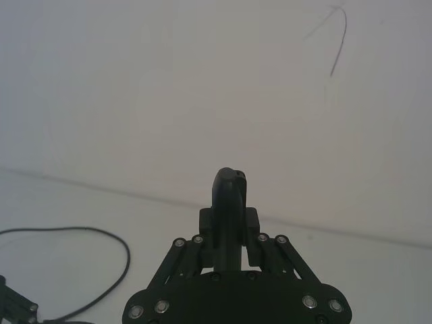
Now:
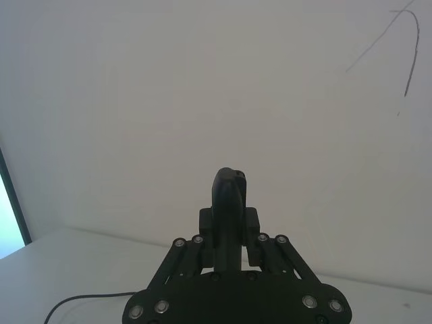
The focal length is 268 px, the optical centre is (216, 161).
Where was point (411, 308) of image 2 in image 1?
[310, 243]
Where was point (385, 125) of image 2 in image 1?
[312, 100]
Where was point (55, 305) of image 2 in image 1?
out of view
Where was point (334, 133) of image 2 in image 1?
[275, 101]
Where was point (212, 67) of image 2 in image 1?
[182, 26]
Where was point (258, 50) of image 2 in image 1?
[225, 19]
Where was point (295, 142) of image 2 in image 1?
[244, 104]
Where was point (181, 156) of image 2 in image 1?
[140, 105]
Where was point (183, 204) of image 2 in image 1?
[135, 153]
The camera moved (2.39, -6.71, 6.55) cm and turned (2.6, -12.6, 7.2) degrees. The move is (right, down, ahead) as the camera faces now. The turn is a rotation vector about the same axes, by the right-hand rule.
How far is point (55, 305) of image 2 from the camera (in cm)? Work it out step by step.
In image 1: out of view, so can't triangulate
Estimated depth: about 47.9 cm
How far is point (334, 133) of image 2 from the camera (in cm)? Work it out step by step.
In image 1: (275, 101)
Lens distortion: small
Without the rotation = (275, 101) rotated by (-2.6, 12.6, -7.2) degrees = (332, 99)
Parallax in y = 99 - 133 = -34 px
Pixels from centre = 99 - 161 = -62 px
Depth = (focal length * move down - pixels from centre * move ahead) / parallax = (268 * (-6.71) - (-62) * 6.55) / (-34) = (-1798.28 - (-406.1)) / (-34) = -1392.18 / (-34) = 40.9 cm
